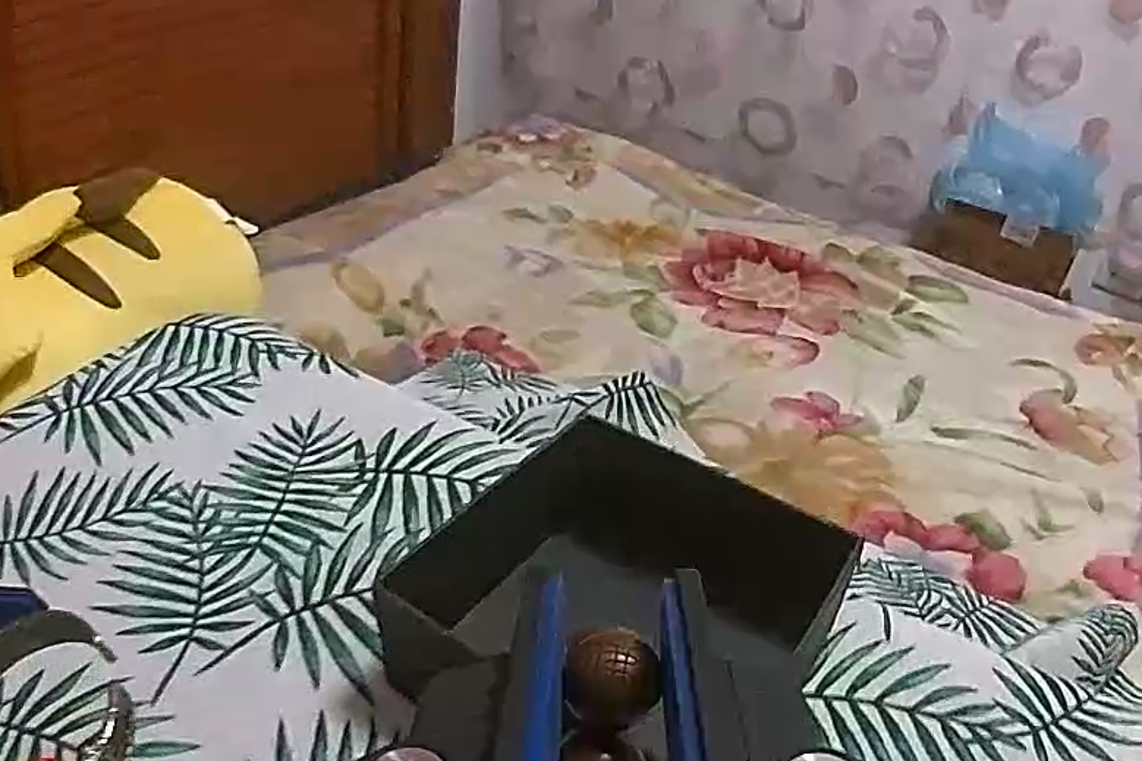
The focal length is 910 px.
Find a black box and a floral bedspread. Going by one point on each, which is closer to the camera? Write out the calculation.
Black box: at (613, 509), depth ≈ 37.8 cm
Floral bedspread: at (1037, 449), depth ≈ 98.4 cm
Compare the depths: 37.8 < 98.4
Closer: black box
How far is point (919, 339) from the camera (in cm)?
118.2
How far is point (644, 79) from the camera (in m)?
2.236
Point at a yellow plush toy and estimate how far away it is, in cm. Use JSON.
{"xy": [10, 304], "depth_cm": 61.4}
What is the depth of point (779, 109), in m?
2.115
